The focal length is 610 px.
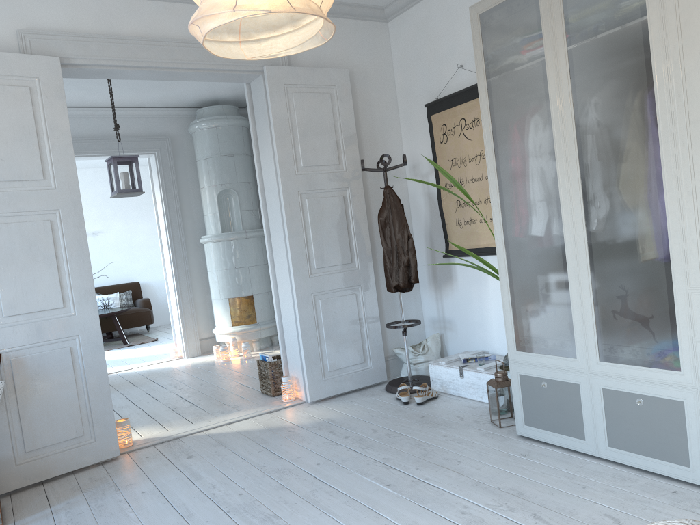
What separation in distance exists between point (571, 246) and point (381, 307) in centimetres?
215

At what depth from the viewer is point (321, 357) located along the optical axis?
14.1 ft

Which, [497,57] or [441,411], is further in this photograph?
[497,57]

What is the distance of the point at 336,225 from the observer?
172 inches

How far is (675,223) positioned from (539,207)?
2.98 meters

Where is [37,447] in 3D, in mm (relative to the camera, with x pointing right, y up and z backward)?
(-1700, -945, -3295)

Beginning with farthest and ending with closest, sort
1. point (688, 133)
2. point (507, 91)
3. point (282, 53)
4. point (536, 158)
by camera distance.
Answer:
point (507, 91)
point (536, 158)
point (688, 133)
point (282, 53)

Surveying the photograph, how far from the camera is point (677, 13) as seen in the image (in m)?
2.16

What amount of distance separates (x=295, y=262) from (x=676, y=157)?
2537 mm

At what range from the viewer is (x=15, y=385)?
3237mm

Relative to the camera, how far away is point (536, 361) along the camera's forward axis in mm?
2938

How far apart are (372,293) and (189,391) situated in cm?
187

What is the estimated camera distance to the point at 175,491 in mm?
2977

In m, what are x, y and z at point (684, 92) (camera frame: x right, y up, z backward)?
(1.20, 0.65, -2.17)

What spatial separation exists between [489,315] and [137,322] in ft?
22.4

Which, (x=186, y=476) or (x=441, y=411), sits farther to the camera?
(x=441, y=411)

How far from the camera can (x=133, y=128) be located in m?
6.65

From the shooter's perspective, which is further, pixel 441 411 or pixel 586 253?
pixel 441 411

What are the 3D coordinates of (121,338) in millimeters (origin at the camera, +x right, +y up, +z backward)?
(-3284, -935, -8706)

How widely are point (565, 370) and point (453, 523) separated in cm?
92

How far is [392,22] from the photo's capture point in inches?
185

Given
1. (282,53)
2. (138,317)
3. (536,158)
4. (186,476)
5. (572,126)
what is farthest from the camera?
(138,317)

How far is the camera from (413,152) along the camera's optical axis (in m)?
4.68
